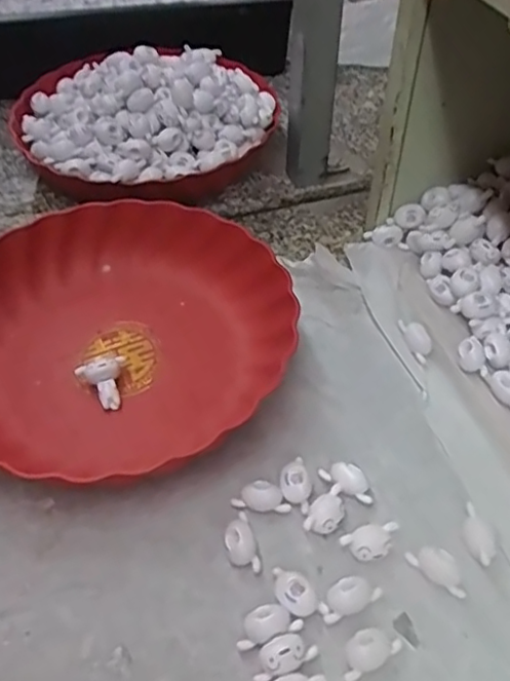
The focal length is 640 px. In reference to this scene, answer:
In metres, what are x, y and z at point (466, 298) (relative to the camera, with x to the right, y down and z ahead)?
(0.144, -0.029, 0.445)

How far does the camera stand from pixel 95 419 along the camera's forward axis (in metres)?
0.430

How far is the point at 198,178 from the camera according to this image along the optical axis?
54.0 cm

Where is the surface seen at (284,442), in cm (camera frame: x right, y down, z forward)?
(1.9, 6.4, 41.3)

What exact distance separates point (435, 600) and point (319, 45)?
40.6 centimetres

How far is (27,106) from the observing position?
0.628 meters

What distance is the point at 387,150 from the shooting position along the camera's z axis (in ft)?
1.559

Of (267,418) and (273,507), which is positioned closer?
(273,507)

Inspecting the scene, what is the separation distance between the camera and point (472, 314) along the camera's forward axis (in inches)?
17.47

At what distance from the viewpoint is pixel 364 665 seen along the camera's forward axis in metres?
0.322

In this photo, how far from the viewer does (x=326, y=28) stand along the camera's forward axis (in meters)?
0.496

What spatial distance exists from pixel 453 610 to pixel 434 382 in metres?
0.153

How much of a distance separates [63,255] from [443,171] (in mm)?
307

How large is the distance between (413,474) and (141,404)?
0.598 feet

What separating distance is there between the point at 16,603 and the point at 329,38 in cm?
45.2

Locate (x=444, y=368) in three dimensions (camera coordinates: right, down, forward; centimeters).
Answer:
(13.1, 1.9, 45.2)

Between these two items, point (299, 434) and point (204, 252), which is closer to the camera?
point (299, 434)

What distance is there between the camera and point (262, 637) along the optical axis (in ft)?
1.079

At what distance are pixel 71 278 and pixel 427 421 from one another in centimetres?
29.4

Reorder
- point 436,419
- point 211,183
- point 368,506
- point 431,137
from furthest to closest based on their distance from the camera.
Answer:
1. point 211,183
2. point 431,137
3. point 436,419
4. point 368,506

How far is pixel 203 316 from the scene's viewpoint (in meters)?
0.495

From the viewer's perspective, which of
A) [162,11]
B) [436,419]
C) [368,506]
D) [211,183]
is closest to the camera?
[368,506]

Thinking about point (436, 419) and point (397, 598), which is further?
point (436, 419)
